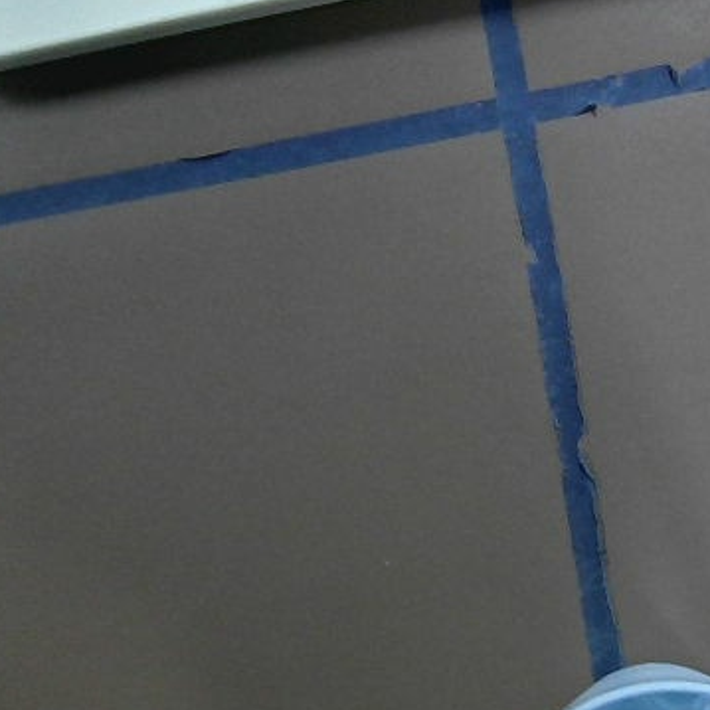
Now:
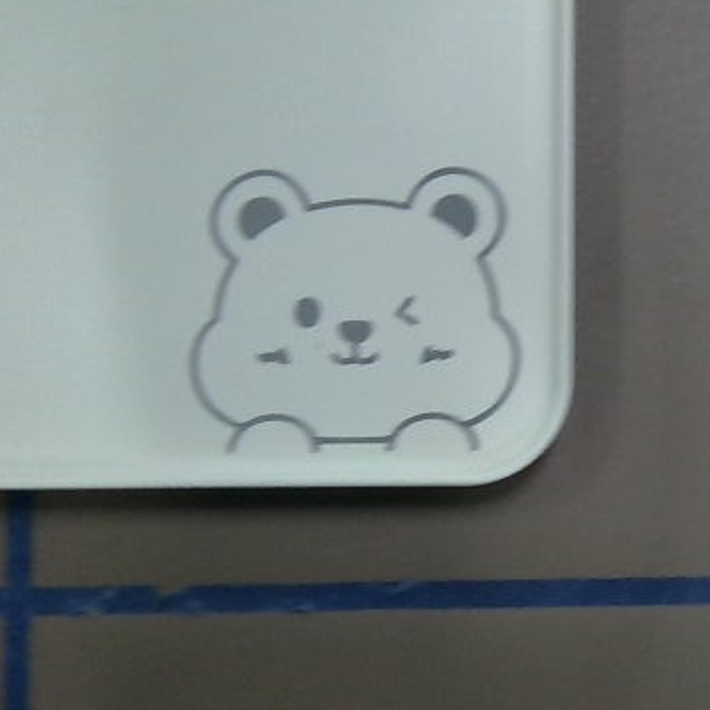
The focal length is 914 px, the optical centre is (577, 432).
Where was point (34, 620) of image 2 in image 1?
[536, 122]
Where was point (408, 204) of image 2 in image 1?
out of view
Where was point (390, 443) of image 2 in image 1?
out of view
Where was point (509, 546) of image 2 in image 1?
out of view
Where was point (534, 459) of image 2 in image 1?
out of view
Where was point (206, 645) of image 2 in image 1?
out of view
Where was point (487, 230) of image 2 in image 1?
out of view
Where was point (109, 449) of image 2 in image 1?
out of view
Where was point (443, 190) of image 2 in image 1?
out of view
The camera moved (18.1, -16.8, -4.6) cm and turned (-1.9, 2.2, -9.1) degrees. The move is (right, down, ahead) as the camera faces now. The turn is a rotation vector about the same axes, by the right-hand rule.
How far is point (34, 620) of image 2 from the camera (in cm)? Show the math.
Match in image 1: (536, 122)
Lens distortion: small
Without the rotation = (536, 122) rotated by (1.9, -2.2, 9.1) degrees = (553, 82)
Disparity in y = 82 - 620 = -538 px
Pixels from centre = 82 - 432 = -350 px
Depth = (focal length * move down - pixels from centre * move ahead) / disparity = (914 * (-16.8) - (-350) * (-4.6)) / (-538) = (-15355.2 - 1610) / (-538) = -16965.2 / (-538) = 31.5 cm
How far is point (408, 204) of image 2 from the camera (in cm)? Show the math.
Match in image 1: out of view, so can't triangulate
Depth by eye ≈ 32.1 cm
